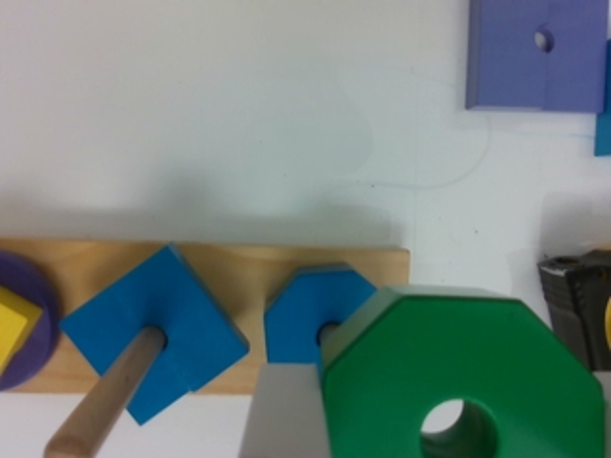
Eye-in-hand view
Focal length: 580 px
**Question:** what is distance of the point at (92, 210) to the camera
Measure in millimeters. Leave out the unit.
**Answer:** 343

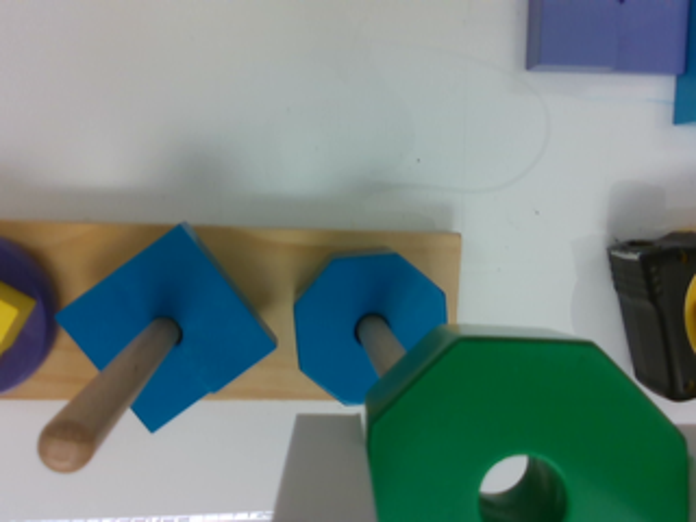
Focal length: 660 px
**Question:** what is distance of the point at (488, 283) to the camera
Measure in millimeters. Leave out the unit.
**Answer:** 357

